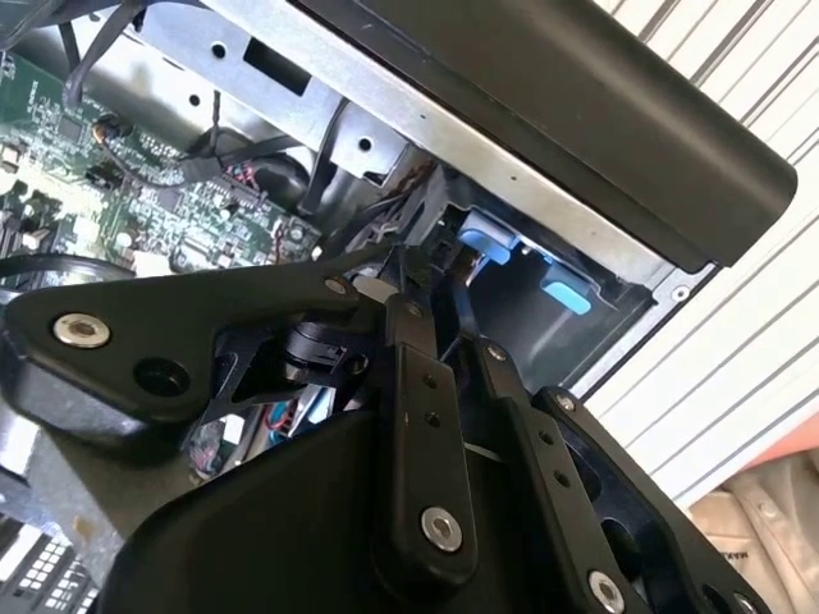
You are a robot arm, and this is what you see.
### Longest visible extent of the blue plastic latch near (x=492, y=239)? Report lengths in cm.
1.6 cm

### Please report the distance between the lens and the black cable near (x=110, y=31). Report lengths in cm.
13.2 cm

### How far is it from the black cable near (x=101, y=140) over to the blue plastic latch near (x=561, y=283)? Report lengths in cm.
25.5 cm

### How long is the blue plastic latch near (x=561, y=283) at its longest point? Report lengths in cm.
1.6 cm

